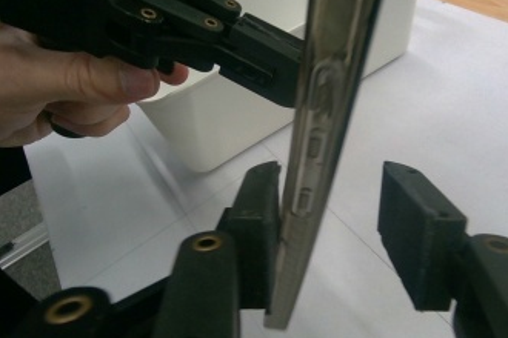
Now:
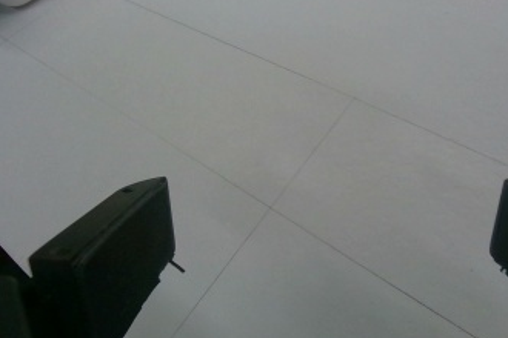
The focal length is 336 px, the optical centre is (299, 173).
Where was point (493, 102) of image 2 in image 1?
out of view
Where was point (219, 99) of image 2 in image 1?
out of view
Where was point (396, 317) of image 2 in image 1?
out of view
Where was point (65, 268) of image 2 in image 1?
on the gripper
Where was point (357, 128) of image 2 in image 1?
out of view
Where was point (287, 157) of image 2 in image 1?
out of view
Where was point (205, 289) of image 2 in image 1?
out of view
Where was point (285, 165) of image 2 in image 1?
out of view
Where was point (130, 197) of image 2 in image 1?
on the gripper
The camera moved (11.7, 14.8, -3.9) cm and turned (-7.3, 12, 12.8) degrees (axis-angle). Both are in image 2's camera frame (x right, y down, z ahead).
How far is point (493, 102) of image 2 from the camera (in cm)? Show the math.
Same point in image 1: out of view, so can't triangulate
Depth ≈ 21.1 cm
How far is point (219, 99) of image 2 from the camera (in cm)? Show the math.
Same point in image 1: out of view, so can't triangulate
Depth ≈ 23.9 cm
